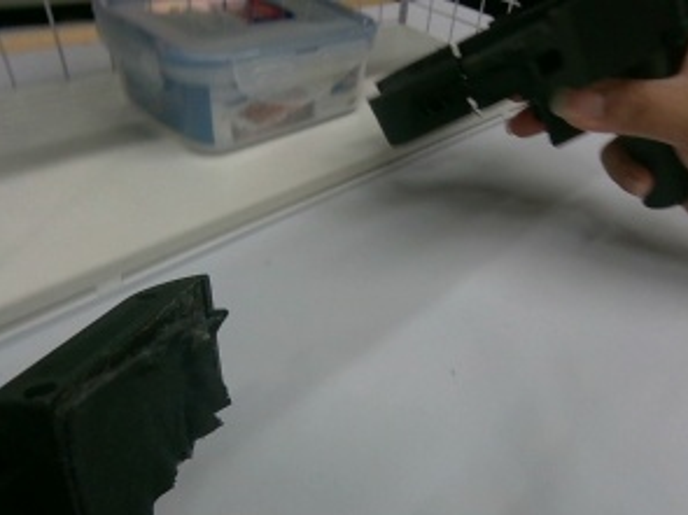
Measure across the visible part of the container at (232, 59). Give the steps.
Physical span ~ 12.4 cm
Edge pixels: (122, 76), (362, 76)
Span in the image = 362 - 122 = 240 px
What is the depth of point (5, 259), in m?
0.18
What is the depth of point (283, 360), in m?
0.19
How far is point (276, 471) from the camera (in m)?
0.16
